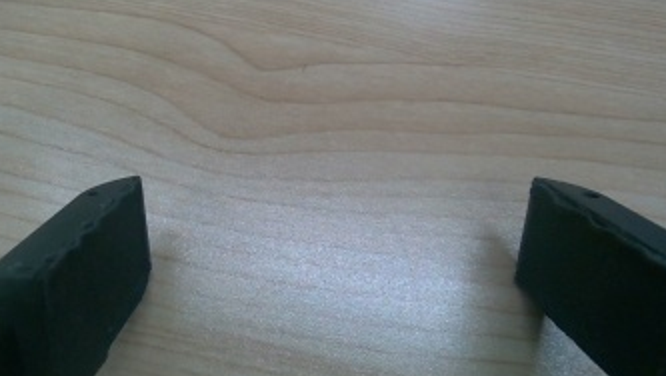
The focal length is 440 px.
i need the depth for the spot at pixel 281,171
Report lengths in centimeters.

The spot at pixel 281,171 sits about 11.1 cm away.

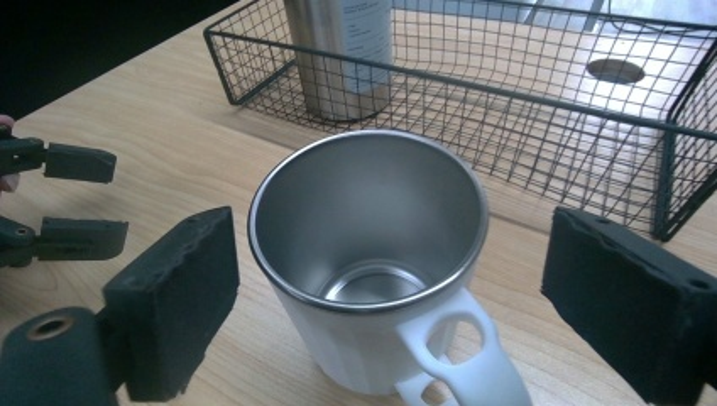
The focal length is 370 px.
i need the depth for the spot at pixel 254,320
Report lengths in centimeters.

The spot at pixel 254,320 sits about 21.8 cm away.

